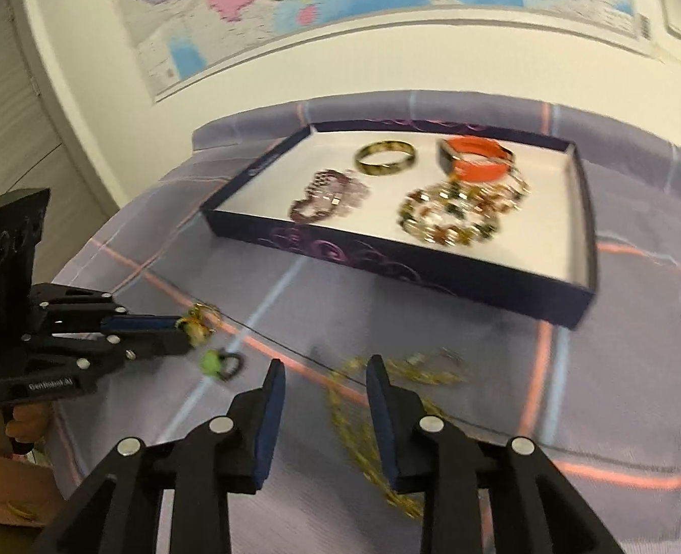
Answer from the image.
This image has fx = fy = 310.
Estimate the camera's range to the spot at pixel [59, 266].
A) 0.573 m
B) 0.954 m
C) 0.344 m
B
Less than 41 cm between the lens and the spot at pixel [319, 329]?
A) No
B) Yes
B
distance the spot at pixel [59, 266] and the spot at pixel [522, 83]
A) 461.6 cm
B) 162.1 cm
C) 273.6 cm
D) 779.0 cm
B
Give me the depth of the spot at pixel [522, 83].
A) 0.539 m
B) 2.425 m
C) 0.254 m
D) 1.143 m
C
